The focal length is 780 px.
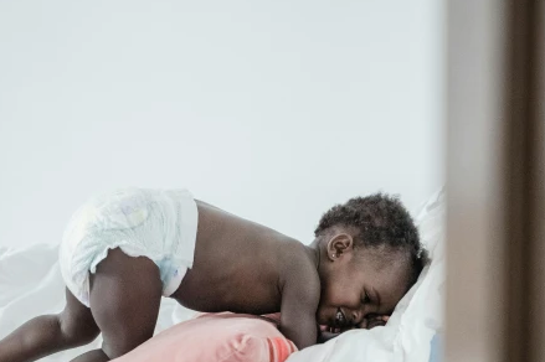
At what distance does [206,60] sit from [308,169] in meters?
0.42

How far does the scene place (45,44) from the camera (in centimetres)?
233

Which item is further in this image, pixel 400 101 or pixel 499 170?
pixel 400 101

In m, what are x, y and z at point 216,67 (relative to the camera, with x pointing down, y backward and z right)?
(-0.31, -2.16, -0.15)

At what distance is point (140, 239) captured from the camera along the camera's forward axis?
124 centimetres

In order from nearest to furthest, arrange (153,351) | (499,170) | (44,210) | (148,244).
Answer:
1. (499,170)
2. (153,351)
3. (148,244)
4. (44,210)

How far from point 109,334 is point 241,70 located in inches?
44.4

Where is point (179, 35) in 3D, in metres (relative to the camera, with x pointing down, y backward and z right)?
(-0.41, -2.21, -0.26)

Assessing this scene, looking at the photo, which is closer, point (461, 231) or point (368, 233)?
point (461, 231)

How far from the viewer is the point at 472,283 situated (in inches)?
8.9

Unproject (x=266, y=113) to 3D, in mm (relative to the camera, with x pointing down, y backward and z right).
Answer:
(-180, -2108, -18)

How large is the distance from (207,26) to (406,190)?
27.9 inches

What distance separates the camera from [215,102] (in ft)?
7.09

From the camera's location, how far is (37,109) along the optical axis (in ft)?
7.68

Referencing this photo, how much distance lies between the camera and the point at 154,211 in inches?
50.4

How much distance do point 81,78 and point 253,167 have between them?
0.61m

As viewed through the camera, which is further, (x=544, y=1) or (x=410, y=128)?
(x=410, y=128)

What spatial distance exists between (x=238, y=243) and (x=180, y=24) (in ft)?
3.45

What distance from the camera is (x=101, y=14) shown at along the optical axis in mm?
2282

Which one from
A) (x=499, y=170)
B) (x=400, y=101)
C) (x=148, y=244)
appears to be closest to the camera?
(x=499, y=170)

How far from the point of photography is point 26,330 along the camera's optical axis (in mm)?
1325

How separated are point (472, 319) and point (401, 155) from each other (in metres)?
1.78

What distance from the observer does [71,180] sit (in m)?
2.31
